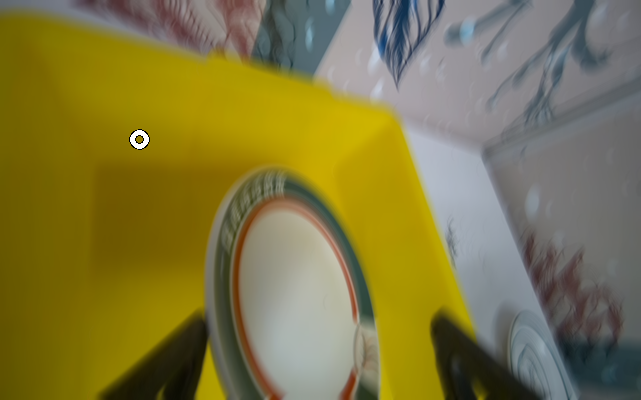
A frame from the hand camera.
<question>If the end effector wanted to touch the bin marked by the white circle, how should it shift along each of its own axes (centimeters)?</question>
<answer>Left by 11.6 cm, then up by 5.3 cm, then forward by 8.7 cm</answer>
